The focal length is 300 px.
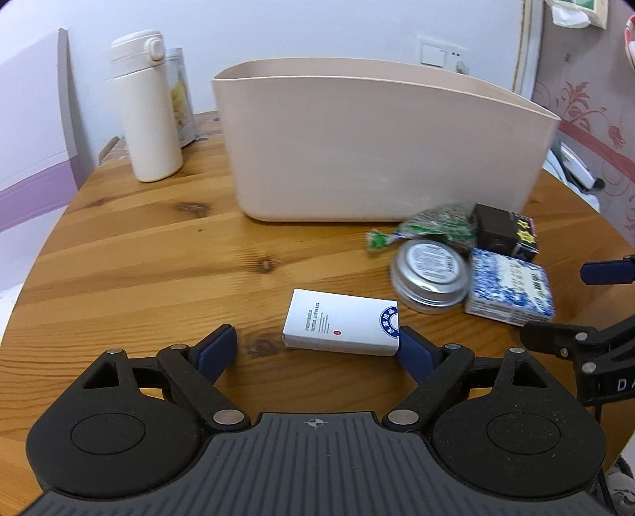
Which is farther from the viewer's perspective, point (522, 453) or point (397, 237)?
point (397, 237)

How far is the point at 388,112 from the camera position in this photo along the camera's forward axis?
15.8cm

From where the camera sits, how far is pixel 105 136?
481 millimetres

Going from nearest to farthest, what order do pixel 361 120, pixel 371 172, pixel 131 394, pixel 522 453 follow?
pixel 522 453
pixel 131 394
pixel 361 120
pixel 371 172

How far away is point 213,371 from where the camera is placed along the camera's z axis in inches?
4.30

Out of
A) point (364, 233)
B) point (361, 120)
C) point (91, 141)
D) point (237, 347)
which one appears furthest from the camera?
point (91, 141)

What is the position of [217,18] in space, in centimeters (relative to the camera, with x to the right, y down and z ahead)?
(-19.0, -46.8, 40.5)

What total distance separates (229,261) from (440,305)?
145 millimetres

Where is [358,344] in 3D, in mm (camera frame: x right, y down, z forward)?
(20, 41, 138)

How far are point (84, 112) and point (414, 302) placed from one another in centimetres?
69.8

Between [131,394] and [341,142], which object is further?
[341,142]

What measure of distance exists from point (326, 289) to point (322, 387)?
0.066 metres

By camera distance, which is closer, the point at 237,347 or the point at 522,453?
the point at 522,453

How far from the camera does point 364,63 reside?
296mm

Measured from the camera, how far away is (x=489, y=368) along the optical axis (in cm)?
8.2

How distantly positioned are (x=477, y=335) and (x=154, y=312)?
20.4 cm

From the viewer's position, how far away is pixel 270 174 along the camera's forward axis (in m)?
0.194

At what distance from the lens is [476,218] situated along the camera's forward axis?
0.665 feet

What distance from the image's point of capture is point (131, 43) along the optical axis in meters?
0.189

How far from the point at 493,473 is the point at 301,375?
0.115m

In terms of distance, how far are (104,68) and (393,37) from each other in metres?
0.628

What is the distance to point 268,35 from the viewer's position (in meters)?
0.460

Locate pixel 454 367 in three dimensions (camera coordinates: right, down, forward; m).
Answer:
(0.043, 0.034, 0.081)
